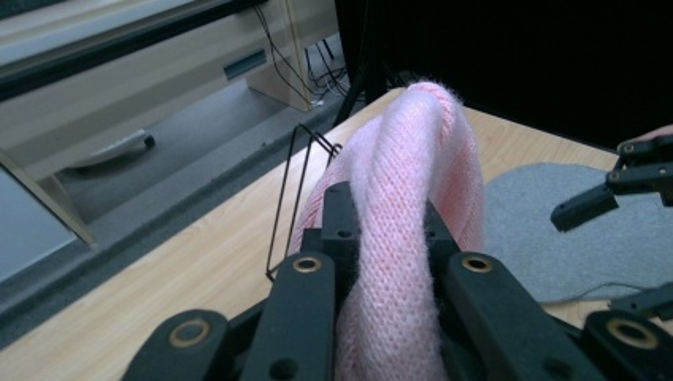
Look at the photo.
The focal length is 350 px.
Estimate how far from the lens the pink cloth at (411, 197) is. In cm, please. 8.2 centimeters.
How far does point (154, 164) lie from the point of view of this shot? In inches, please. 65.0 inches.
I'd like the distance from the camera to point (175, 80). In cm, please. 131.2 centimeters.
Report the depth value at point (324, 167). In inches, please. 22.7 inches.
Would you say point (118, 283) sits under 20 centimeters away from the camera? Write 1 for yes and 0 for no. 0
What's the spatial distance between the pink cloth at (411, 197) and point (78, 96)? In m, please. 1.386 meters.
